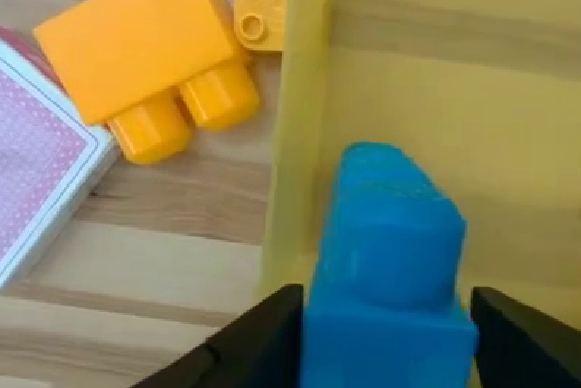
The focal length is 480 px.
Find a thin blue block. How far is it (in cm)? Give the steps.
Location: (391, 333)
Edges: (306, 310), (475, 327)
Size in pixels = sqrt((475 - 306)^2 + (327 - 310)^2) = 170 px
Physical size: about 3.0 cm
Distance = focal length * physical size / size in pixels = 480 * 3.0 / 170 = 8.5 cm
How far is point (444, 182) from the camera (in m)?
0.208
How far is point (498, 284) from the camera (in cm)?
21.9
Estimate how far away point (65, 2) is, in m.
0.193
